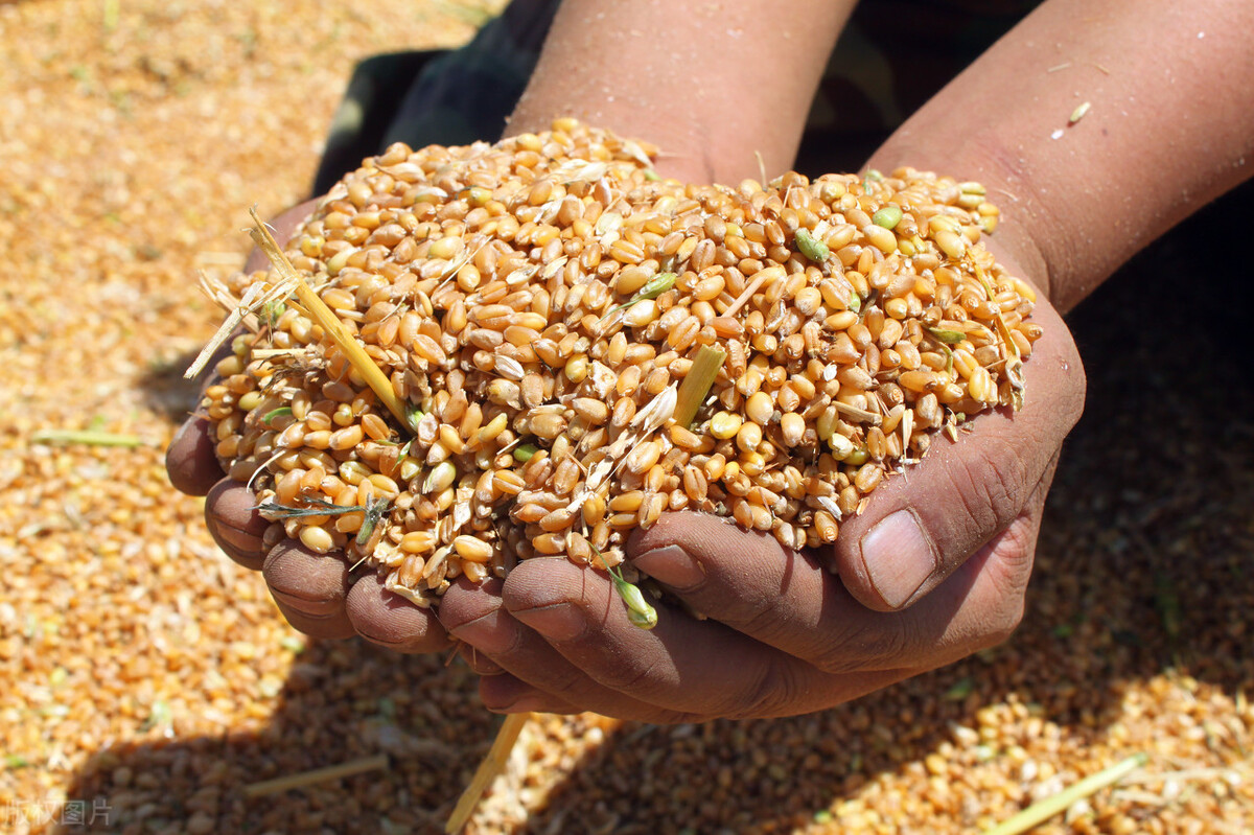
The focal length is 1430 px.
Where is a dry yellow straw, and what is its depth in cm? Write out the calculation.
Pixel: (328, 322)
Edges: (249, 212), (412, 427)
Size in pixels = √((412 - 249)² + (427 - 212)²) = 270 px
Real size ≈ 4.9 cm
Depth = focal length × real size / size in pixels = 1430 × 4.9 / 270 = 26.0 cm
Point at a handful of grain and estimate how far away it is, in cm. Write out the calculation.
Pixel: (603, 351)
Edges: (208, 395), (1029, 307)
Size in pixels = √((1029 - 208)² + (395 - 307)²) = 826 px
Real size ≈ 15.3 cm
Depth = focal length × real size / size in pixels = 1430 × 15.3 / 826 = 26.5 cm
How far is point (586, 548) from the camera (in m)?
0.25
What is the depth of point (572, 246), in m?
0.27
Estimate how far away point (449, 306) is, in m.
0.27
